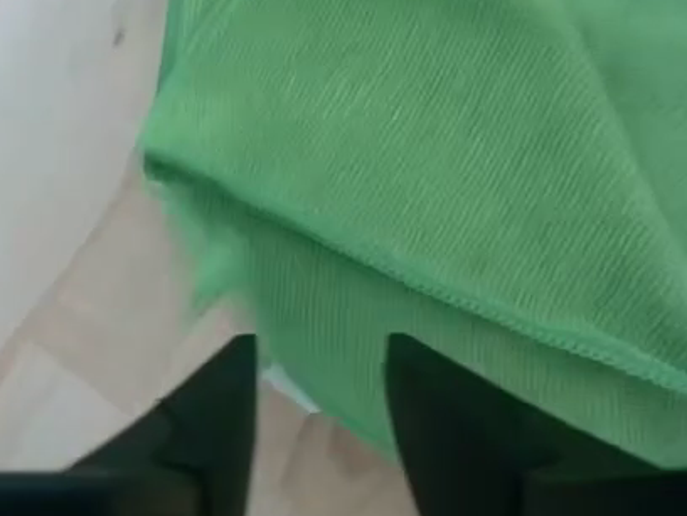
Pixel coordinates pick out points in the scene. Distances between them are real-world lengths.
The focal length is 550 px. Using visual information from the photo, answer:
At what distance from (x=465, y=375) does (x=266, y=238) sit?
0.10 m

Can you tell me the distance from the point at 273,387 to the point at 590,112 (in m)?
0.13

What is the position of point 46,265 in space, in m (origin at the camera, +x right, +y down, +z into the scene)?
(-0.102, 0.003, 0.176)

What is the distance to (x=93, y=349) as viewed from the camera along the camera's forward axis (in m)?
0.17

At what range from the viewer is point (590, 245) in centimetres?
17.0

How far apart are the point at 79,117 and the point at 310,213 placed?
9.1 centimetres

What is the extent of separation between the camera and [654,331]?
0.542 feet

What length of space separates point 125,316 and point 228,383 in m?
0.11

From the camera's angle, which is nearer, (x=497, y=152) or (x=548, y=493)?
(x=548, y=493)

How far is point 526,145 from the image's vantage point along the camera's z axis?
0.577 ft

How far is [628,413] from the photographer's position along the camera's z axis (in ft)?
0.53

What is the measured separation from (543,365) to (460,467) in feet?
0.32

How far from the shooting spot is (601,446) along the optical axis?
0.07m

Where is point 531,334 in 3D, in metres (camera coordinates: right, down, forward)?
(0.053, 0.022, 0.165)

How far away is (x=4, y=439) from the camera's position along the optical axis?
167 mm

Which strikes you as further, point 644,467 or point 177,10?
point 177,10

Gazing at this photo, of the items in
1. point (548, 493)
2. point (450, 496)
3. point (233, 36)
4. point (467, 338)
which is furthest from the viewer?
point (233, 36)

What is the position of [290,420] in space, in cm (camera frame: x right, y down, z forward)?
(-1.7, 5.0, 16.5)

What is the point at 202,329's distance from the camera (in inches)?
6.70

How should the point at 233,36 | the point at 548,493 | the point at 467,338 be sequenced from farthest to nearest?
1. the point at 233,36
2. the point at 467,338
3. the point at 548,493

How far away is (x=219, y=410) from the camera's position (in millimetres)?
70

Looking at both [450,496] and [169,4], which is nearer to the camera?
[450,496]

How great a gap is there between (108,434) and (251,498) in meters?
0.05
